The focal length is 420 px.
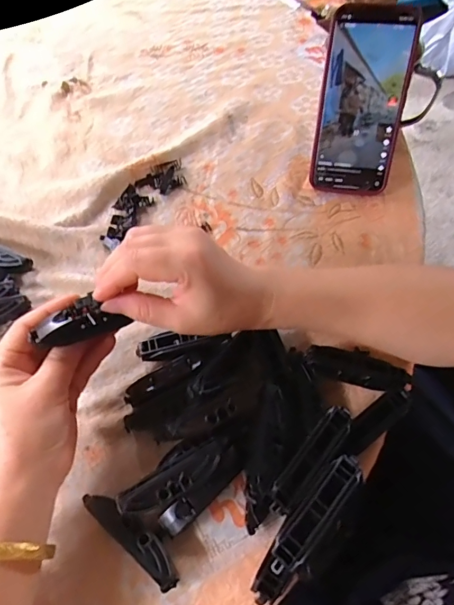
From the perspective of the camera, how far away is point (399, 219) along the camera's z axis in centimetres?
40.0

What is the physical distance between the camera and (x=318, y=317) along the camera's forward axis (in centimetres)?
30.6

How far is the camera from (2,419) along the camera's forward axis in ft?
0.813

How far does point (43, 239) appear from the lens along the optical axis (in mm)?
403

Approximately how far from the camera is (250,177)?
0.438 meters

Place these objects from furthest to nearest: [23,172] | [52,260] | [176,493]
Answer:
[23,172]
[52,260]
[176,493]

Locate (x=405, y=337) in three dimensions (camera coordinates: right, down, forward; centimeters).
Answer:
(14.1, 2.7, 33.2)

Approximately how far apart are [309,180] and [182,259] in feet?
0.719

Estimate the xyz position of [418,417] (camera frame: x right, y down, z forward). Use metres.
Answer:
(0.238, 0.143, 0.522)

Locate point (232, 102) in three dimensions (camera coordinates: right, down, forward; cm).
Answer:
(0.6, -23.3, 48.6)

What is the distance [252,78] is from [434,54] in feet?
2.675

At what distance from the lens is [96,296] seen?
10.85 inches

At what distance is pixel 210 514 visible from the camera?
293 millimetres

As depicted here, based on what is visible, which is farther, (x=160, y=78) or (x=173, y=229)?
(x=160, y=78)

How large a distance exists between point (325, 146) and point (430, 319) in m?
0.189

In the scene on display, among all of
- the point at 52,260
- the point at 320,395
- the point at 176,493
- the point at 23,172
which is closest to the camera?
the point at 176,493

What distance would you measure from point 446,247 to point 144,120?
101.8 centimetres

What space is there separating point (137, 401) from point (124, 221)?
0.179m

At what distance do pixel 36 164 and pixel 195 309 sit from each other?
308mm

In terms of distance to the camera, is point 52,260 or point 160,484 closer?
point 160,484

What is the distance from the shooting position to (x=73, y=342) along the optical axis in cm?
28.4

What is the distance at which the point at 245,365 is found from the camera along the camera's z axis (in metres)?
0.321

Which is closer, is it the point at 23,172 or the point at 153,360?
the point at 153,360
